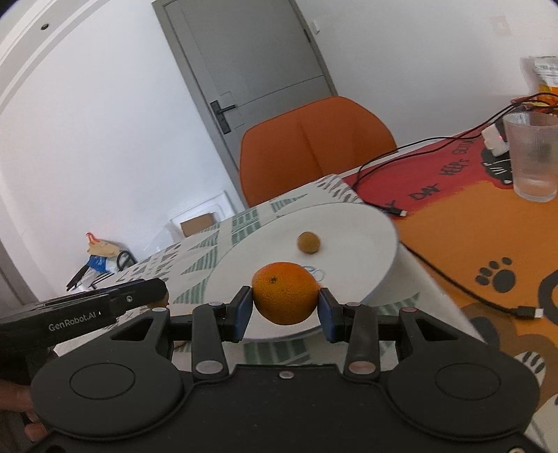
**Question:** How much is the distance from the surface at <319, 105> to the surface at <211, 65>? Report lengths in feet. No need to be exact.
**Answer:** Approx. 4 feet.

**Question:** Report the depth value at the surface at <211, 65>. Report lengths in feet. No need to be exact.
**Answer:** Approx. 5 feet.

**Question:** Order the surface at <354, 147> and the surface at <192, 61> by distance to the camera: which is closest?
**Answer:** The surface at <354, 147>.

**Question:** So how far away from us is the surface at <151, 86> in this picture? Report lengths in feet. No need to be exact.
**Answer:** Approx. 5 feet.

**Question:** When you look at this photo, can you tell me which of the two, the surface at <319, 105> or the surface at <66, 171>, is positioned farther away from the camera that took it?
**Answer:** The surface at <66, 171>.

